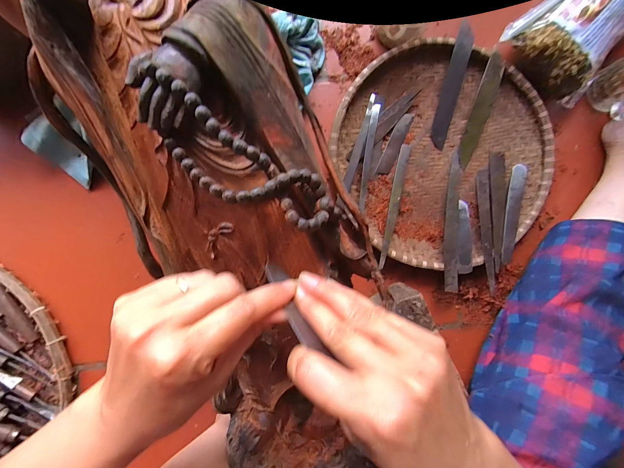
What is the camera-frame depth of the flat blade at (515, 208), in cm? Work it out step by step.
Opposite edges: (521, 163), (503, 265)
Actual size parallel to the image plane ≈ 16.0 cm
Apparent size = √((521 − 503)² + (265 − 163)²) = 104 px
Focal length ≈ 280 px
Distance from the camera = focal length × actual size ÷ apparent size = 280 × 16.0 ÷ 104 = 43.1 cm
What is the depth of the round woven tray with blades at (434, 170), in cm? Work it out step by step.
Opposite edges: (441, 37), (441, 269)
Actual size parallel to the image plane ≈ 35.8 cm
Apparent size = 269 − 37 = 232 px
Distance from the camera = focal length × actual size ÷ apparent size = 280 × 35.8 ÷ 232 = 43.2 cm
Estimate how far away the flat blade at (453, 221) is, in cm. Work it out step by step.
Opposite edges: (454, 150), (449, 292)
Actual size parallel to the image plane ≈ 21.8 cm
Apparent size = √((454 − 449)² + (292 − 150)²) = 142 px
Distance from the camera = focal length × actual size ÷ apparent size = 280 × 21.8 ÷ 142 = 43.0 cm
